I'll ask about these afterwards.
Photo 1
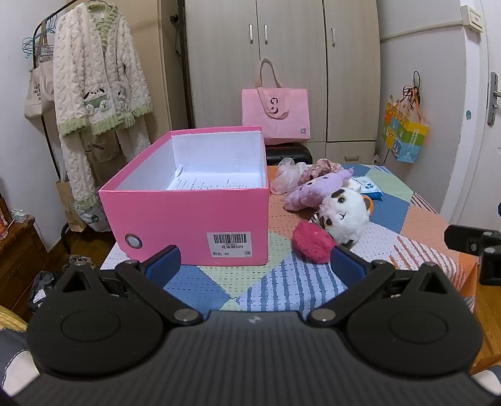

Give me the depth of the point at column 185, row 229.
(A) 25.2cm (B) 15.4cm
A
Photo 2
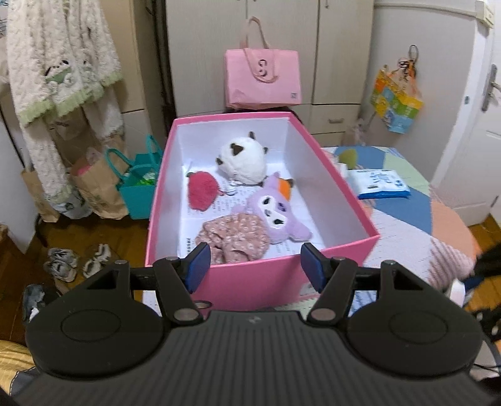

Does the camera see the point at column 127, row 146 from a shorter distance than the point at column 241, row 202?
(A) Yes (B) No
B
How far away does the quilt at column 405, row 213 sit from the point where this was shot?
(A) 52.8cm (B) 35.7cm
B
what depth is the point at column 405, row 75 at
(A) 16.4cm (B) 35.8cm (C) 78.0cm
C
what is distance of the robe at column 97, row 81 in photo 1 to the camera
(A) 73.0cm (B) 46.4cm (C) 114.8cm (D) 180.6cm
A
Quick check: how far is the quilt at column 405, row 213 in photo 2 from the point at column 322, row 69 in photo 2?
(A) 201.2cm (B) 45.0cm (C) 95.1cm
C
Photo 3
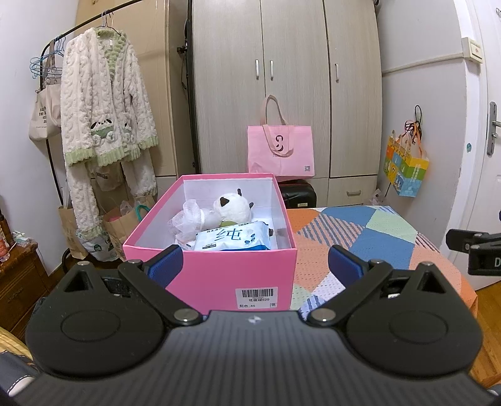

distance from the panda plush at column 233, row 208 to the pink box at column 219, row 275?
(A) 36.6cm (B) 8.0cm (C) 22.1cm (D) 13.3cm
C
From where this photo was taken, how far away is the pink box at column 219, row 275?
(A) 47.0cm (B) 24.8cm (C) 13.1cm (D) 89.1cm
B
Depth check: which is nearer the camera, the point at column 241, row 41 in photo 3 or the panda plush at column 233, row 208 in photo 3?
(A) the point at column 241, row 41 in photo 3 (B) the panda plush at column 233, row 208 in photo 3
B
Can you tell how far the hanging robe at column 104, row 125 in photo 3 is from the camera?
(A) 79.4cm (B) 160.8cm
A
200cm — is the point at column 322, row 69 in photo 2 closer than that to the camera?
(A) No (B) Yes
B
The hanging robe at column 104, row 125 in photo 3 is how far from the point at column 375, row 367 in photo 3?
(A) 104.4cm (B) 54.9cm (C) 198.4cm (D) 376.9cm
A
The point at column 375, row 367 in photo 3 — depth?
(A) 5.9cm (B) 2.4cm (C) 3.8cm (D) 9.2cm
C
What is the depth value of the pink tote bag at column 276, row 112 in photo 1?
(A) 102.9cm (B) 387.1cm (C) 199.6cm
A
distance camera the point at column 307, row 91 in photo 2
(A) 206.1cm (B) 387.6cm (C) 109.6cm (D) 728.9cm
C
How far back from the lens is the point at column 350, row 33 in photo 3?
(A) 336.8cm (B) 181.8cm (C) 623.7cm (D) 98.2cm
D
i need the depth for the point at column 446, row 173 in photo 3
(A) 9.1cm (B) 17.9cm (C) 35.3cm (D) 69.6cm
D
